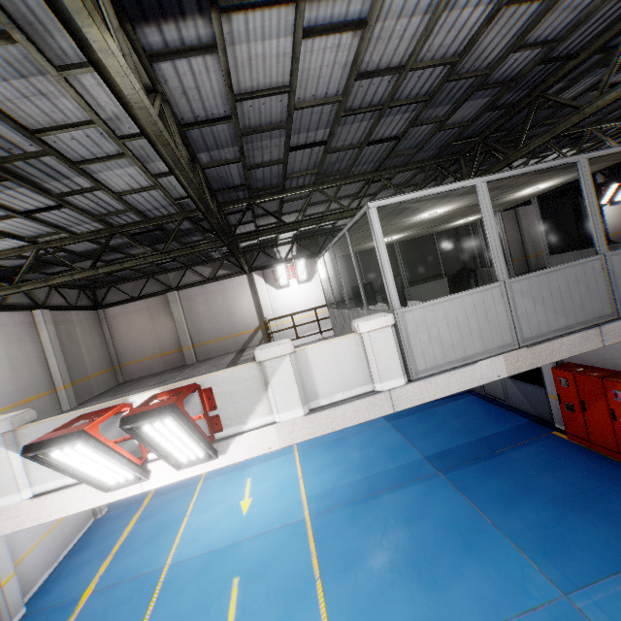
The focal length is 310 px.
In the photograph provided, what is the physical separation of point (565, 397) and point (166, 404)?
10486mm

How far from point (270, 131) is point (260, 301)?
36.0 feet

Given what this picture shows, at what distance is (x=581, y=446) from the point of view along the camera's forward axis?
8703 millimetres

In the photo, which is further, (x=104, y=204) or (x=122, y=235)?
(x=122, y=235)

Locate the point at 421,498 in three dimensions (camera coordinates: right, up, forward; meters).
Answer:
(2.98, -5.04, 8.34)

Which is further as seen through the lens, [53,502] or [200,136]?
[200,136]

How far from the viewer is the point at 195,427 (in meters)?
4.02

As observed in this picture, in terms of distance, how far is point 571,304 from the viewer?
18.0 feet

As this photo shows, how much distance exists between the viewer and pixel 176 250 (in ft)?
28.3

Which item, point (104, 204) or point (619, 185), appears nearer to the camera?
point (104, 204)

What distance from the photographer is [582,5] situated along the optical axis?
15.4ft

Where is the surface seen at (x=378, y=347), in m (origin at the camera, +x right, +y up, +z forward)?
(1.10, -0.60, 4.99)

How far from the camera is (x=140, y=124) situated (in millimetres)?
3037

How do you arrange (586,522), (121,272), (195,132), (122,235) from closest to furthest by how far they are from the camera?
(195,132)
(586,522)
(122,235)
(121,272)

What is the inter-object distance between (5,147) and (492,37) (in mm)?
7555

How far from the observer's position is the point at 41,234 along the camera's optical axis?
25.5 feet

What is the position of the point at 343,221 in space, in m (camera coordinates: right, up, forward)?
(1.66, 4.41, 15.41)

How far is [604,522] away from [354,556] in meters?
5.21

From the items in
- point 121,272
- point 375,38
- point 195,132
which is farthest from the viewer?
point 121,272

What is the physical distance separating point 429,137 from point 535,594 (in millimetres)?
9669

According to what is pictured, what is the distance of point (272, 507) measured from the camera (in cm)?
955

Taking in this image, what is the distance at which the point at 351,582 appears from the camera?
255 inches

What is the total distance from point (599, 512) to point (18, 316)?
668 inches
